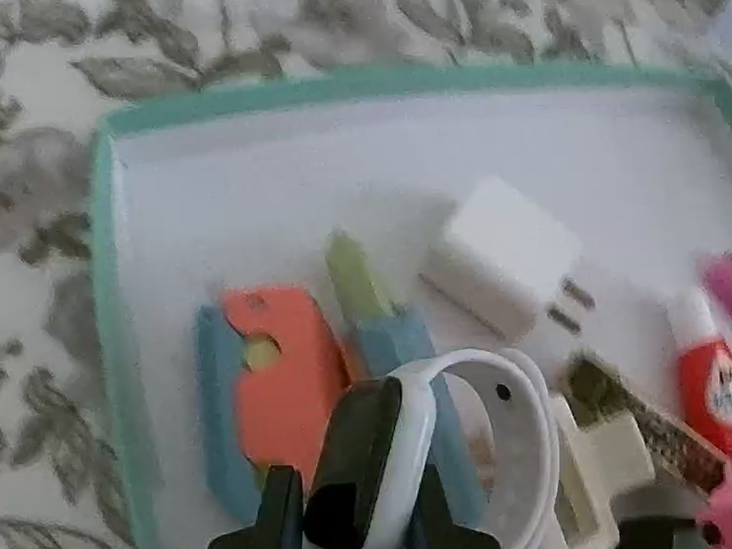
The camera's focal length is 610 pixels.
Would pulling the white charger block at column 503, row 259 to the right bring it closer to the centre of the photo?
no
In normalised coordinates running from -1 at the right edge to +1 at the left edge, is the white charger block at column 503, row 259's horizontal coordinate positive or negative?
negative
